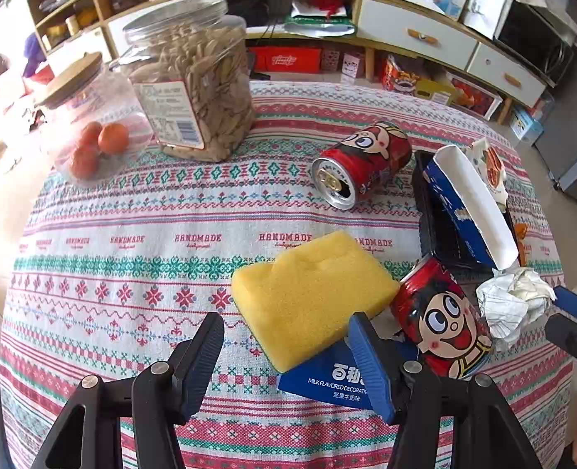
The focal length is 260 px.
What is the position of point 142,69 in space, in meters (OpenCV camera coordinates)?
(-0.112, -0.132, 0.143)

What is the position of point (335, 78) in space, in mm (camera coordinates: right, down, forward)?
(186, -633, 880)

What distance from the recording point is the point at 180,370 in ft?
0.227

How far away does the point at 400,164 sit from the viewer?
0.661 feet

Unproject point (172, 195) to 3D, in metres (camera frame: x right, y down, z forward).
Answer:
(-0.106, -0.037, 0.214)

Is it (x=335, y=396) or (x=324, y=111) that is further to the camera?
(x=324, y=111)

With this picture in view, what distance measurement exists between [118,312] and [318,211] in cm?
18.8

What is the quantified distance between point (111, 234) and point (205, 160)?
0.116m

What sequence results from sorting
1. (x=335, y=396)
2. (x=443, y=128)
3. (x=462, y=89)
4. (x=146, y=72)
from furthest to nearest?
(x=462, y=89) → (x=443, y=128) → (x=146, y=72) → (x=335, y=396)

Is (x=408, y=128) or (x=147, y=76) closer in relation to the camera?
(x=147, y=76)

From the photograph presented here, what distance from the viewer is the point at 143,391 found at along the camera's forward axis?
56 mm

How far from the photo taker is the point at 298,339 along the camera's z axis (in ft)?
0.391

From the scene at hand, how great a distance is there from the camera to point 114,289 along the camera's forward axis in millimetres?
174

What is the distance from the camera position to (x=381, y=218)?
0.702ft

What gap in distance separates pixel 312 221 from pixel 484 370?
0.681ft

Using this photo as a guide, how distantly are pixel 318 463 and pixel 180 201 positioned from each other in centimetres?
23.9

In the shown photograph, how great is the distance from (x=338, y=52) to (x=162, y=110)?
37.70 inches

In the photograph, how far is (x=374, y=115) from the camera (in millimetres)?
278

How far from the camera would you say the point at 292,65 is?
84.5cm

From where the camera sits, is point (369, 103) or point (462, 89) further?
point (462, 89)

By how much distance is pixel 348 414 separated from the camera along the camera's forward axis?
0.141 metres

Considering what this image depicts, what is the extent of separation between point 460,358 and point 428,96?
1020 mm

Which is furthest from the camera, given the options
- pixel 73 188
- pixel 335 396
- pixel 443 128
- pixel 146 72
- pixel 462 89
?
pixel 462 89
